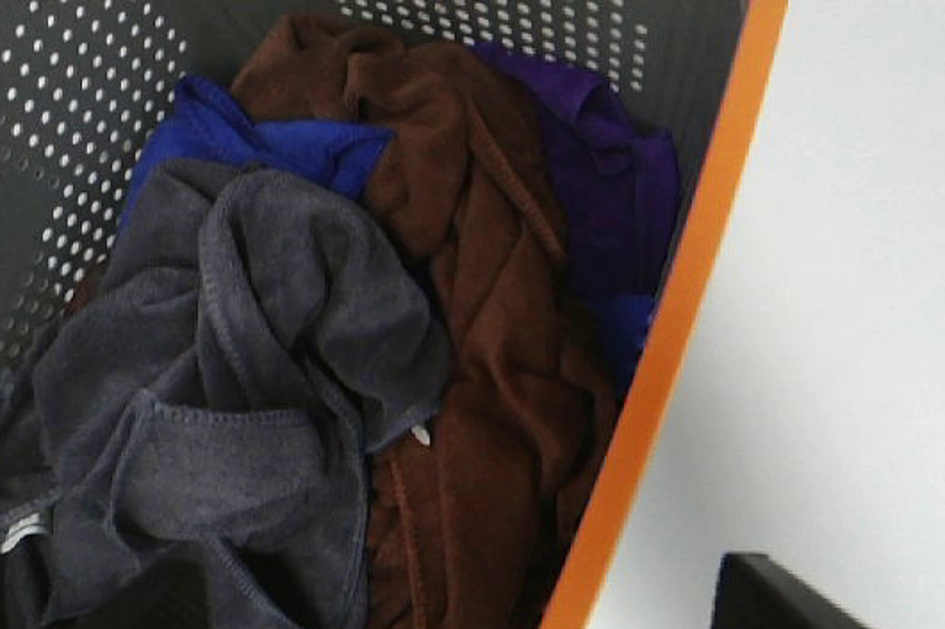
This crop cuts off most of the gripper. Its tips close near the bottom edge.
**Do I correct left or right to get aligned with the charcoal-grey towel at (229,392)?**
left

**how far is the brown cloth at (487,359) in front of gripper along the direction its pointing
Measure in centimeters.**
21.2

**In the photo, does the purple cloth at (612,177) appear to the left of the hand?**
no

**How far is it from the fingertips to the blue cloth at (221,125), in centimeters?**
30.7

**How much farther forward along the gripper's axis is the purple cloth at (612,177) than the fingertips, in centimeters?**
29.9

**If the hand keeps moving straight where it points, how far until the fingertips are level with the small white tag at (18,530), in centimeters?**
22.9

